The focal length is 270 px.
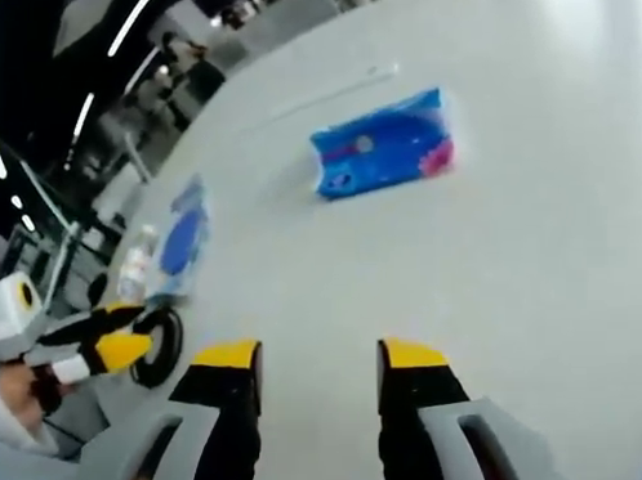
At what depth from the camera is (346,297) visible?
192 millimetres

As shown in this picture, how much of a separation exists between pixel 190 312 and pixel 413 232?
0.250m

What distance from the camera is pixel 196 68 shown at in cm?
266.2

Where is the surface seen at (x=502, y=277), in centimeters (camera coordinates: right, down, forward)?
(10.9, 2.4, 13.8)

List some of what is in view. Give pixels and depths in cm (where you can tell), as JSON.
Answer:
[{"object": "tissue pack", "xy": [382, 146], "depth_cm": 23.4}, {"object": "ring", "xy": [160, 342]}]

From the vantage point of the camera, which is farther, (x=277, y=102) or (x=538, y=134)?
(x=277, y=102)

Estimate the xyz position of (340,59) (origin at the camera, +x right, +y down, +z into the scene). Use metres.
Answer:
(0.040, -0.332, 0.426)

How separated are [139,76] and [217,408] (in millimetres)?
4994

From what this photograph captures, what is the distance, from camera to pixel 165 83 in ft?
10.763

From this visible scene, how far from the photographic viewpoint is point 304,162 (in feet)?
0.997

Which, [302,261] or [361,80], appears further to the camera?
[361,80]

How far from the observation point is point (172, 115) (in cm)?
365.1

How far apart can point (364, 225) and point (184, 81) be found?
13.540 ft

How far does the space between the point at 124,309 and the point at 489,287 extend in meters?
0.329

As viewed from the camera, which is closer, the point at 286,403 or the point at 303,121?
the point at 286,403

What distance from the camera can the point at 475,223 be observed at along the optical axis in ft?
0.538

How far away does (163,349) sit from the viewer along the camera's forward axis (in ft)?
0.850

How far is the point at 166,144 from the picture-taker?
3.795 metres
